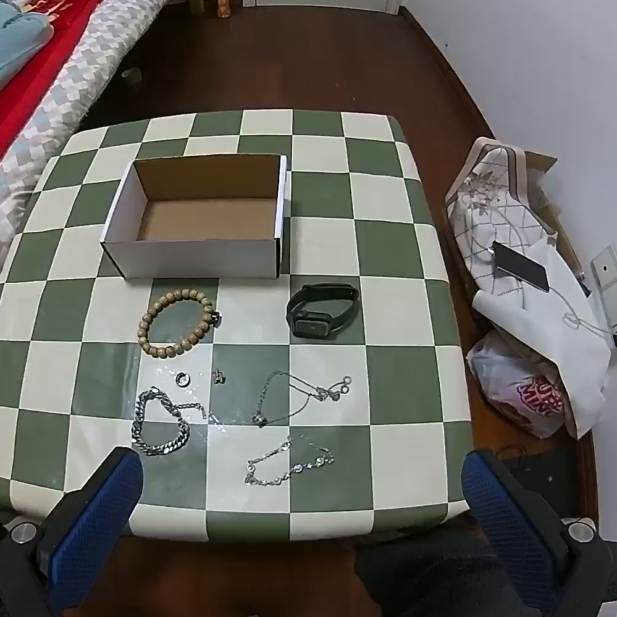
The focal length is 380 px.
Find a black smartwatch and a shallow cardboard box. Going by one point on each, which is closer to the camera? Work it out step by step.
Black smartwatch: pixel (306, 324), depth ≈ 35.9 cm
Shallow cardboard box: pixel (183, 215), depth ≈ 42.9 cm
Compare the depths: 35.9 < 42.9
Answer: black smartwatch
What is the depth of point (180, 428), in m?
0.341
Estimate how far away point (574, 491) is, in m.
0.742
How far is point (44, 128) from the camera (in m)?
0.501
